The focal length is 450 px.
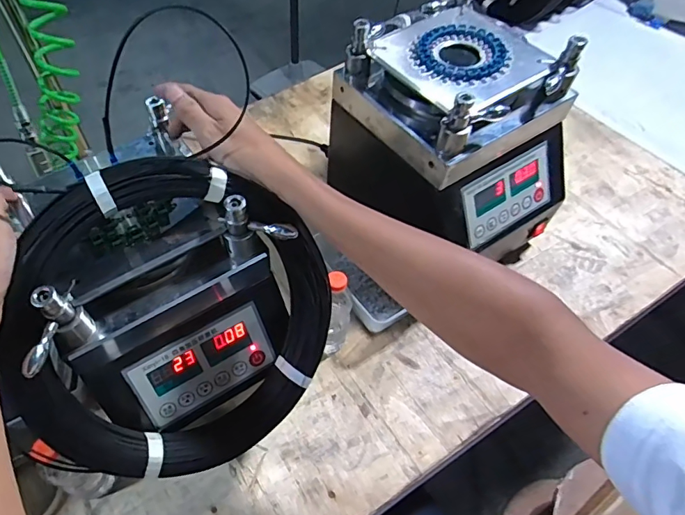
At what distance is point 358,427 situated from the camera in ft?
1.93

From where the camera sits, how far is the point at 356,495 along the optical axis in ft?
1.77

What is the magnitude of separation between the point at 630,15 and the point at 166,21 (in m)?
2.07

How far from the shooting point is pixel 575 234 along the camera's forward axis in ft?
2.62

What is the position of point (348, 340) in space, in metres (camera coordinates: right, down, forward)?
(0.005, 0.122, 0.658)

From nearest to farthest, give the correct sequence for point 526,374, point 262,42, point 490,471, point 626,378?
point 626,378 < point 526,374 < point 490,471 < point 262,42

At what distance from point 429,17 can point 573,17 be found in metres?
0.80

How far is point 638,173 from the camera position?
89.0 cm

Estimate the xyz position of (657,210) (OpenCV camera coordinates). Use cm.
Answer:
(51.3, -7.2, 83.6)

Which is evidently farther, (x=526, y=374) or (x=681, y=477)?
(x=526, y=374)

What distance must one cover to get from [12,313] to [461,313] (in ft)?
1.17

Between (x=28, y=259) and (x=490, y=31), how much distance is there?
0.58 m

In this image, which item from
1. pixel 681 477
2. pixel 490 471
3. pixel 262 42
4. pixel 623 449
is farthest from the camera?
pixel 262 42

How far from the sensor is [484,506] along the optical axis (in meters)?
1.19

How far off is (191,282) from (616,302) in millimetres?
627

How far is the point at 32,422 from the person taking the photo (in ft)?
1.18

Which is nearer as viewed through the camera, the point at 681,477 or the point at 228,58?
the point at 681,477

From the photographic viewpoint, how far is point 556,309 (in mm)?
352

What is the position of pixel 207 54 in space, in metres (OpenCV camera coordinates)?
(-0.739, -1.088, 2.451)

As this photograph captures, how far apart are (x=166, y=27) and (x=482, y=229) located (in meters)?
2.38

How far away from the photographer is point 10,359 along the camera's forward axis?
33.6 centimetres

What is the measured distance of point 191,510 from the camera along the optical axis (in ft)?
1.66

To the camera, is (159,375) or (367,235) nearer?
(367,235)
